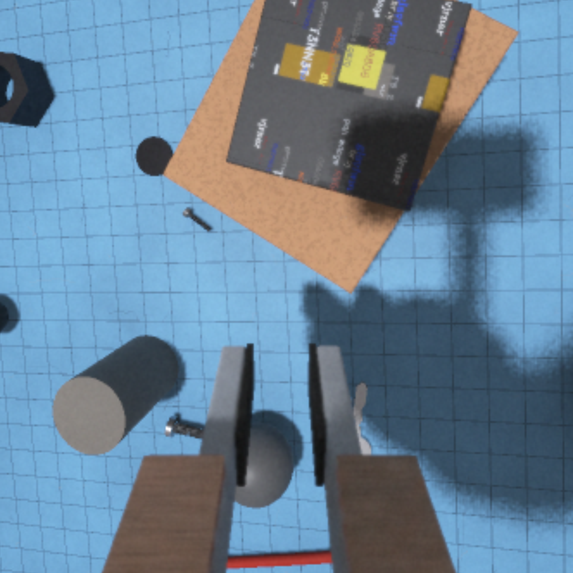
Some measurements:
> Is the box at x=346, y=85 in front of the ball at x=266, y=466, as seen from the camera?
(A) Yes (B) No
A
> Straight-line distance, the cylinder at x=114, y=394 to the ball at x=266, y=466?
(A) 8 centimeters (B) 16 centimeters
A
> The cylinder at x=114, y=394: more than 46 centimeters from the lens or not?
(A) No (B) Yes
A
